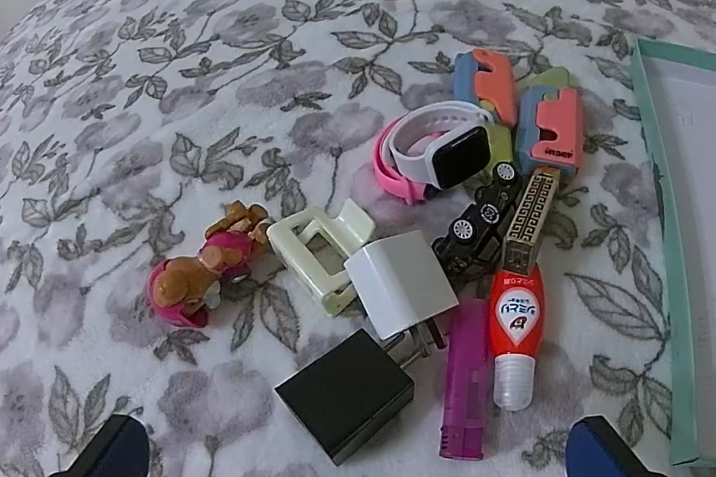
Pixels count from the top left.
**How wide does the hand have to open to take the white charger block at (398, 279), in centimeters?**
4.1 centimeters

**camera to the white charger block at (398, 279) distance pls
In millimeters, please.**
219 millimeters

